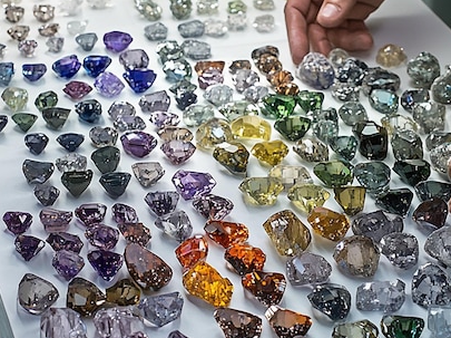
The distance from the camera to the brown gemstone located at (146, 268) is 49.5 inches.
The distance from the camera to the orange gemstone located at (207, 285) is 49.3 inches.
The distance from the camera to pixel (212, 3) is 65.9 inches.
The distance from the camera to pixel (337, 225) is 52.1 inches.
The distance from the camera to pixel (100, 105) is 58.7 inches.
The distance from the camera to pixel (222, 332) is 48.3 inches.
